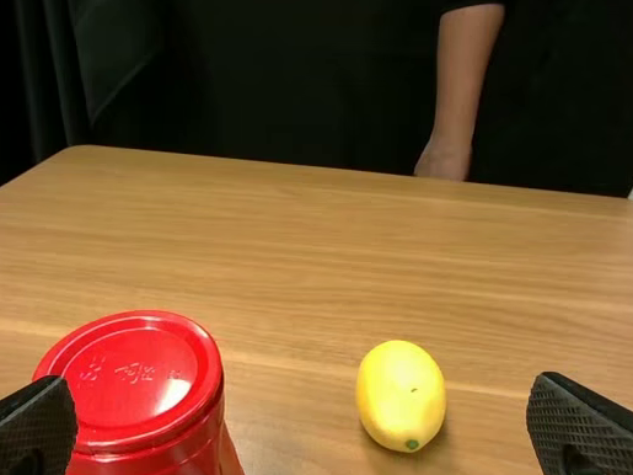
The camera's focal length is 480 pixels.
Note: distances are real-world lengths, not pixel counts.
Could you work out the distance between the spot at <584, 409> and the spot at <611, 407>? 4 mm
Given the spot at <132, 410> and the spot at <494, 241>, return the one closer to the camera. The spot at <132, 410>
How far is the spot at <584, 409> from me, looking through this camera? 70 mm
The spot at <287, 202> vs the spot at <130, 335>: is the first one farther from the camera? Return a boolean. True
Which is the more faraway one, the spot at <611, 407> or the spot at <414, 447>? The spot at <414, 447>
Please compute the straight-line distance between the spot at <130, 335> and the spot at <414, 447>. 156 mm
